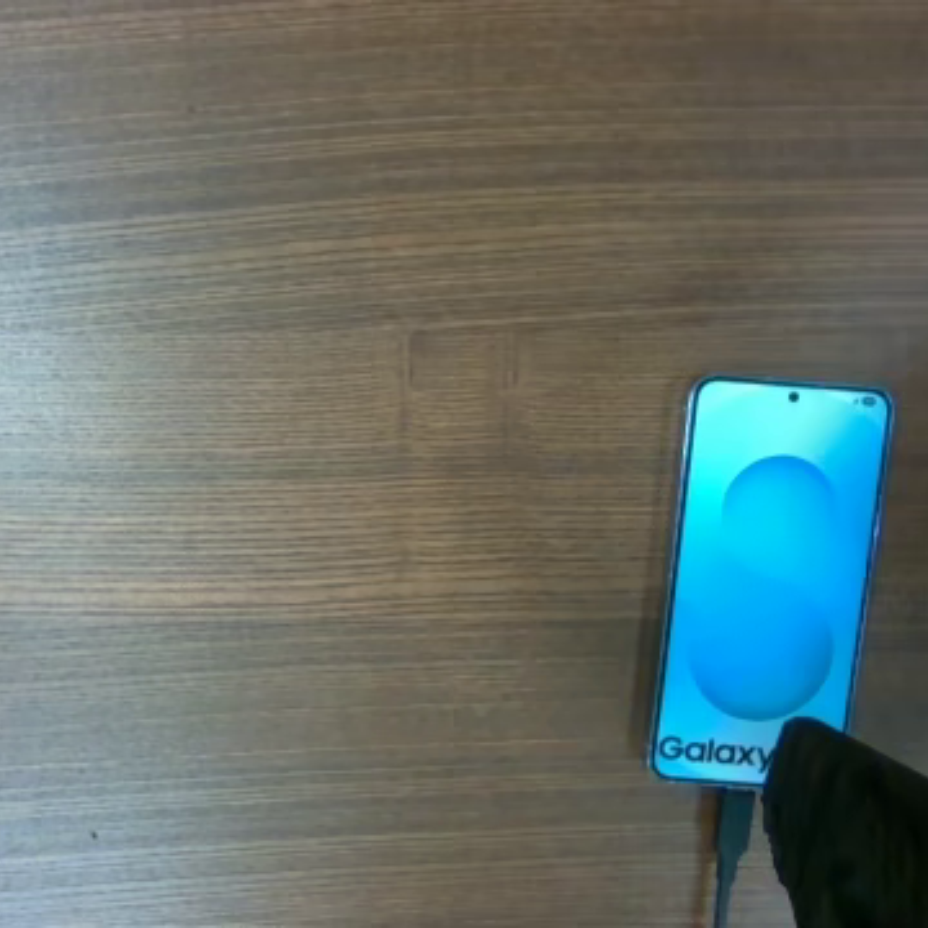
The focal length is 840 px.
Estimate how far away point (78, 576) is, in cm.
29.8
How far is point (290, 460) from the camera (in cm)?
29.4
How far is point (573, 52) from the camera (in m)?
0.282
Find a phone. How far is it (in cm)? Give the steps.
Location: (787, 439)
Opposite edges: (745, 783), (794, 384)
Size in the image = sqrt((794 - 745)^2 + (783 - 384)^2) = 402 px
True size ≈ 14.3 cm
Distance from the camera = focal length * true size / size in the image = 840 * 14.3 / 402 = 29.9 cm
